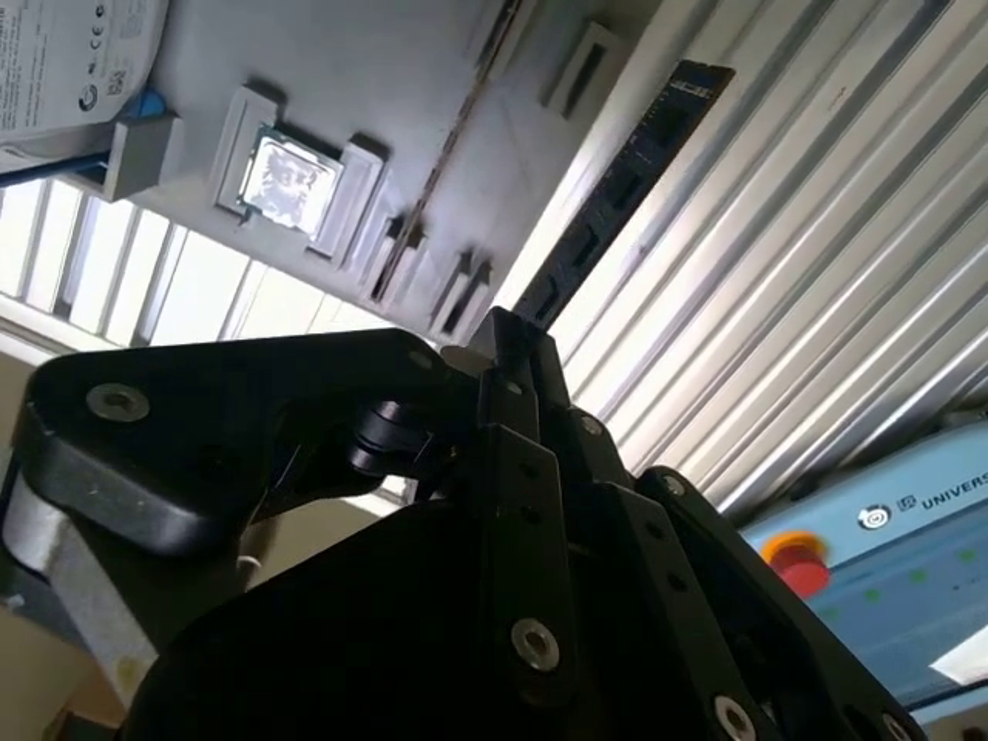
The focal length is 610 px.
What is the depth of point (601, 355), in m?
0.320
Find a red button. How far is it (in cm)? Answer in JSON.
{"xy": [795, 559], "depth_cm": 32.6}
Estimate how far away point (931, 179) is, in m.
0.277
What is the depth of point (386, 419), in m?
0.102
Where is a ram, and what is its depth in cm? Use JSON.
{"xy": [625, 178], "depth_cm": 14.1}
